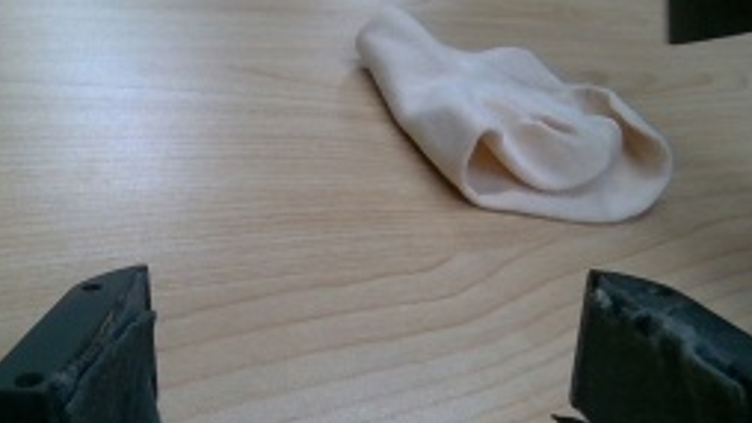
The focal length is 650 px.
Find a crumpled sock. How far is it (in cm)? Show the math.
Pixel: (525, 131)
Opposite edges: (361, 60), (652, 200)
Span in the image = sqrt((652 - 361)^2 + (200 - 60)^2) = 323 px
Real span ≈ 11.4 cm
Depth = focal length * real span / span in the image = 650 * 11.4 / 323 = 22.9 cm
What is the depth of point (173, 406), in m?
0.128
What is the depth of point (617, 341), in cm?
8.8
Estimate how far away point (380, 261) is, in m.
0.173
